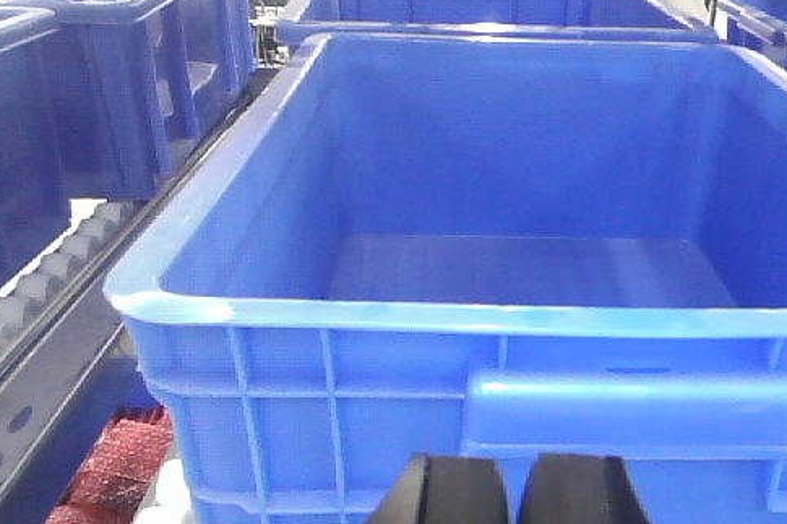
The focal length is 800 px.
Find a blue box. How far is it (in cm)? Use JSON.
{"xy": [505, 8], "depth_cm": 106.8}
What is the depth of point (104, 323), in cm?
54.7
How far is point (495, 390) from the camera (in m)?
0.251
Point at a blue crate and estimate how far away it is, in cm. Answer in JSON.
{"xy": [667, 265], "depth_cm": 65.7}
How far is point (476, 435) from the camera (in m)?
0.262
